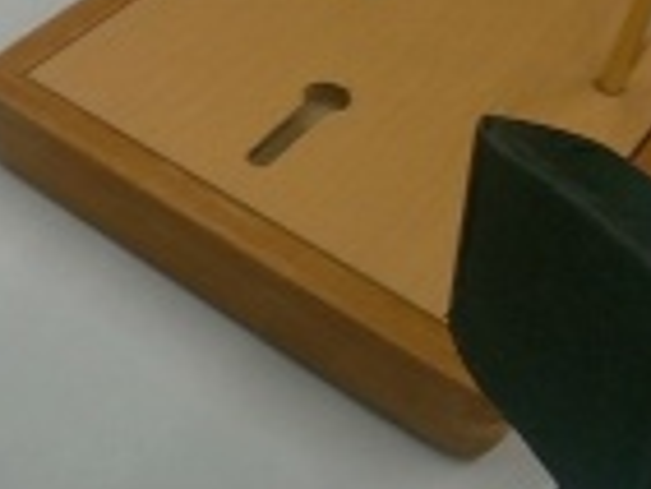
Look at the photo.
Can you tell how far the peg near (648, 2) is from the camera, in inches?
Approximately 8.3 inches

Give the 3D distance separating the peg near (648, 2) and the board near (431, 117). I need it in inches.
Approximately 1.9 inches

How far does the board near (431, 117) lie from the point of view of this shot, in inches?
Approximately 8.1 inches

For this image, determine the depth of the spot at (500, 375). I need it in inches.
Approximately 4.1 inches

